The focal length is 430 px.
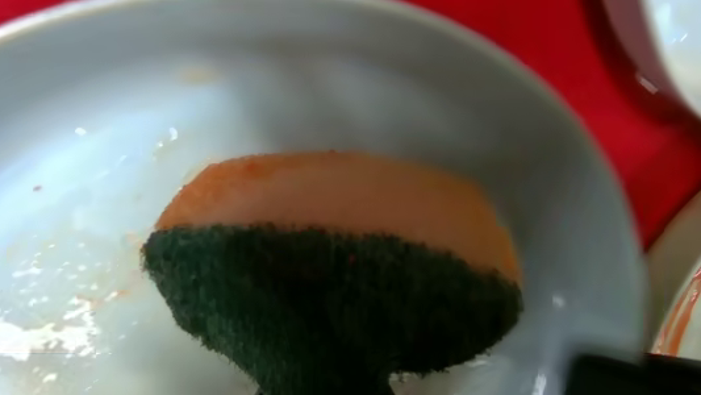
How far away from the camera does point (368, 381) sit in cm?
6.8

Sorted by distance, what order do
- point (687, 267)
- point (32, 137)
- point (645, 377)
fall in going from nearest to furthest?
1. point (32, 137)
2. point (645, 377)
3. point (687, 267)

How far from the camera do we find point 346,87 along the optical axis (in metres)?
0.090

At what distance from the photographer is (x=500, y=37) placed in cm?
11.1

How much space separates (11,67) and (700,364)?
0.527 feet

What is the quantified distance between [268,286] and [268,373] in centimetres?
1.5

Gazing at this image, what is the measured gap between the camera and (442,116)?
9.5 cm

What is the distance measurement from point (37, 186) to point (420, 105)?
0.081 metres

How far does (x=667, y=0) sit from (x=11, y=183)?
171 mm

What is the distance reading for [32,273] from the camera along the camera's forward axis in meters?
0.086

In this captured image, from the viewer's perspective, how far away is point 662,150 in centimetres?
14.1

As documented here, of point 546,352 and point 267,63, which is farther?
point 546,352

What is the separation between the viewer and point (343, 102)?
0.091 meters

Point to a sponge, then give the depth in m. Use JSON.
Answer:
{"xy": [334, 277], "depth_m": 0.066}

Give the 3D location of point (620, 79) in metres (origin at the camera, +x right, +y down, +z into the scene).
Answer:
(0.078, -0.034, 0.128)

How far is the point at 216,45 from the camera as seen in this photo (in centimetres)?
8.1

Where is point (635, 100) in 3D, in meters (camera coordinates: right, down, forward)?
(0.085, -0.029, 0.132)

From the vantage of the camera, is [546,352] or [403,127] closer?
[403,127]
